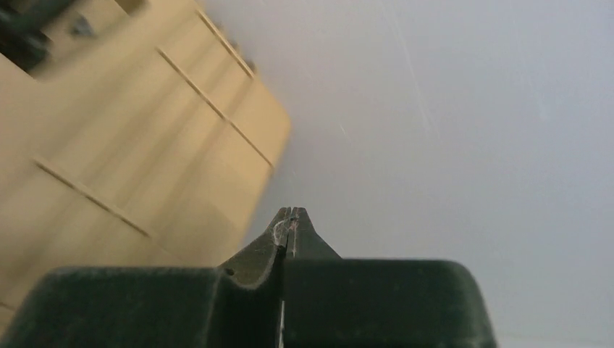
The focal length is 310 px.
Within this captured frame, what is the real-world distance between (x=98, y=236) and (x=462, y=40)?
214 mm

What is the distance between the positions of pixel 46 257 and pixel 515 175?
0.924 ft

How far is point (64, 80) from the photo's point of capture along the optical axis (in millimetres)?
130

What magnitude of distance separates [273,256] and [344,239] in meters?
0.265

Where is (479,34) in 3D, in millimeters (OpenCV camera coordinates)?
(100, -83, 181)

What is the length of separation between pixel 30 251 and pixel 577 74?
28.1 cm

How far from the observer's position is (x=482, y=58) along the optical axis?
189 millimetres

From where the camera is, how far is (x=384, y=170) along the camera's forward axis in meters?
0.263

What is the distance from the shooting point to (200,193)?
0.563 feet

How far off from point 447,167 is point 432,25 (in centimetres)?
10.7

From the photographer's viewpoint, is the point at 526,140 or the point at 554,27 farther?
the point at 526,140

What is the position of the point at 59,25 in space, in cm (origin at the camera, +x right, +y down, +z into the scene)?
(-10.6, -6.5, 13.3)

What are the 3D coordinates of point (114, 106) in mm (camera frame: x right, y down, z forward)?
(-90, -33, 145)

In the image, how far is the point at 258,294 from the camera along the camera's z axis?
45 mm

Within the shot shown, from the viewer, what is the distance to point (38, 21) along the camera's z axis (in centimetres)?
12.7

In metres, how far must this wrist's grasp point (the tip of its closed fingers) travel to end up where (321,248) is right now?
0.057

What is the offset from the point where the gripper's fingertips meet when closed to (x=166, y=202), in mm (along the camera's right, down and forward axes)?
(-62, -5, 5)

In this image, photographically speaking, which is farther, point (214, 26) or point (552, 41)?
point (214, 26)

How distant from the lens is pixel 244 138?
0.682ft

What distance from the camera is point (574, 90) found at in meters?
0.189

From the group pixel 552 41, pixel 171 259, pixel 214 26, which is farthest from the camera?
pixel 214 26

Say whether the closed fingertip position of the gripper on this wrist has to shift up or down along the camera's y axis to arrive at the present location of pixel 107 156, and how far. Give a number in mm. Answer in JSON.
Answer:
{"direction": "up", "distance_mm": 27}

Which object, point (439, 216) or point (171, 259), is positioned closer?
point (171, 259)

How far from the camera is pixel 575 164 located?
0.218 metres

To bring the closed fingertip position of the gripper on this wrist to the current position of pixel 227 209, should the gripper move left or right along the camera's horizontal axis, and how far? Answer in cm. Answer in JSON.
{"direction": "left", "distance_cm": 3.9}

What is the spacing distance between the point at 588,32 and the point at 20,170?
0.894 feet

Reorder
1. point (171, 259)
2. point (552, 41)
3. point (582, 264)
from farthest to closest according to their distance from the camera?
1. point (582, 264)
2. point (552, 41)
3. point (171, 259)
